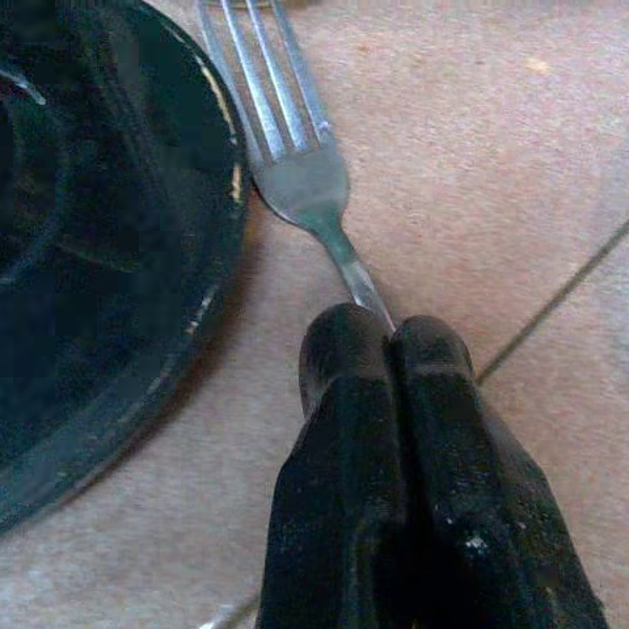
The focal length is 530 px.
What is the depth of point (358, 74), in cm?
14.8
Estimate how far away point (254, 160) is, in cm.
13.2
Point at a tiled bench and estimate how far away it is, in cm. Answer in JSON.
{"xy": [558, 172], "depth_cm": 13.6}
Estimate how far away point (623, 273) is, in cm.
12.4
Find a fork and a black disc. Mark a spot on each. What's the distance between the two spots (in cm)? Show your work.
Fork: at (290, 144), depth ~ 13.7 cm
Black disc: at (47, 275), depth ~ 10.5 cm
Difference in the image plane ~ 5.8 cm
Depth difference = 13.7 - 10.5 = 3.2 cm
Total distance = sqrt(difference in the image plane**2 + depth difference**2) = sqrt(5.8**2 + 3.2**2) = 6.6 cm
